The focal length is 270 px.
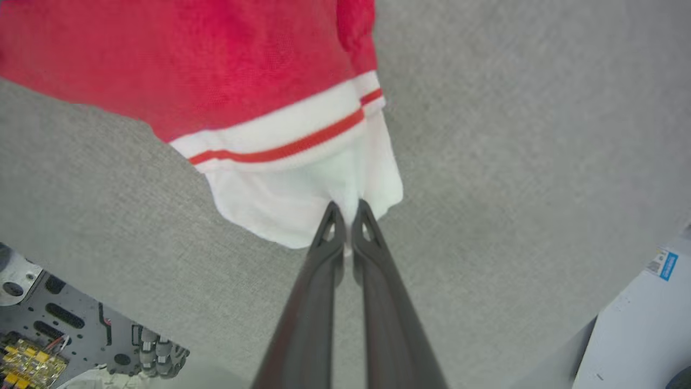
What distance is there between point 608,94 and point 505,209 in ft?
0.305

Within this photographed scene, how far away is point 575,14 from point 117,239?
0.880 ft

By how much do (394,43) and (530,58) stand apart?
7.6 centimetres

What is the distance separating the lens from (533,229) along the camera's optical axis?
0.556 ft

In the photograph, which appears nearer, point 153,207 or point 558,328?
point 153,207

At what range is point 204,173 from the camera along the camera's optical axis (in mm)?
122

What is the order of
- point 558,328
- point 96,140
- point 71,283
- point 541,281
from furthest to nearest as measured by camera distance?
point 558,328, point 541,281, point 71,283, point 96,140

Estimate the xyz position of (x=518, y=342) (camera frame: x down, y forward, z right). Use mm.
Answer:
(122, 203, 141)

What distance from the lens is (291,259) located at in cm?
14.7

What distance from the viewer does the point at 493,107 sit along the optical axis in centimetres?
13.7

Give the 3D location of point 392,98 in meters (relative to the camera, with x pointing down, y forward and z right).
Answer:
(-0.045, 0.126, 0.023)

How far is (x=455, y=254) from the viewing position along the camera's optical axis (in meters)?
0.163

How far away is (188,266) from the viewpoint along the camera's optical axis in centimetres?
14.2

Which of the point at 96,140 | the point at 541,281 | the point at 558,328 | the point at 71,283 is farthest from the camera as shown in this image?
the point at 558,328

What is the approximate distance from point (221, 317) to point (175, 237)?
0.058m

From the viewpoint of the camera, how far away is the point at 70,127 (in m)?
0.111

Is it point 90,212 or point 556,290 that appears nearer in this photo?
point 90,212

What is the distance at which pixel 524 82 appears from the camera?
0.136m

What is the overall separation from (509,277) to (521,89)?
12.3 centimetres

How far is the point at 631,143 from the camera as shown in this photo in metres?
0.167

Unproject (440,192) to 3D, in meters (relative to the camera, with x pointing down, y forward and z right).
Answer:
(0.000, 0.147, 0.055)

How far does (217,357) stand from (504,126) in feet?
0.743

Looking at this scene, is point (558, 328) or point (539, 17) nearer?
point (539, 17)
